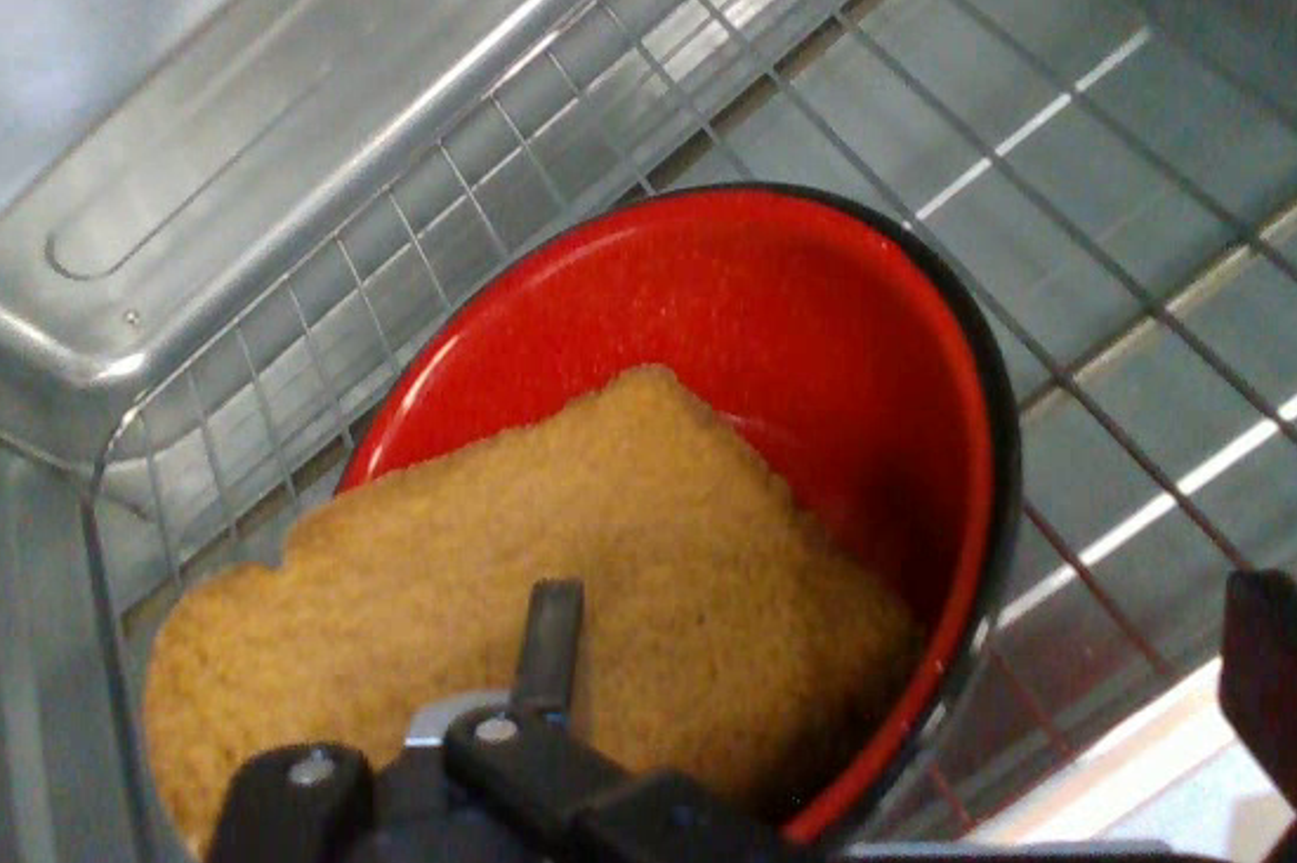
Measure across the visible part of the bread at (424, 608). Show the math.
Actual span ≈ 14.0 cm
Endpoints: (162, 625), (878, 581)
Span in the image = √((878 − 162)² + (625 − 581)²) = 717 px
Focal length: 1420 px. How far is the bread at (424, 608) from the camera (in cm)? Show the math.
Depth = focal length × actual span ÷ span in the image = 1420 × 14.0 ÷ 717 = 27.7 cm
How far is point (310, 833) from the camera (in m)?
0.115
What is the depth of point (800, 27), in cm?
42.5
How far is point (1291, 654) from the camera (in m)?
0.151
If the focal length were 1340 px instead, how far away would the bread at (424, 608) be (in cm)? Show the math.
Depth = focal length × actual span ÷ span in the image = 1340 × 14.0 ÷ 717 = 26.2 cm
